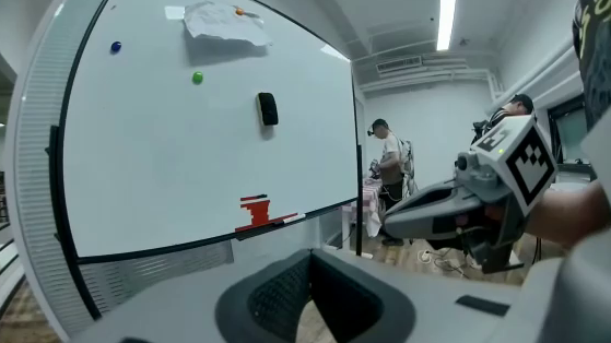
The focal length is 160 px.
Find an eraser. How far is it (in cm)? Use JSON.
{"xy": [268, 108], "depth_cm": 50.0}
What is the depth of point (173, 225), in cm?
33.9
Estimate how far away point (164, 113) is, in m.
0.33
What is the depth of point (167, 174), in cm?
33.8
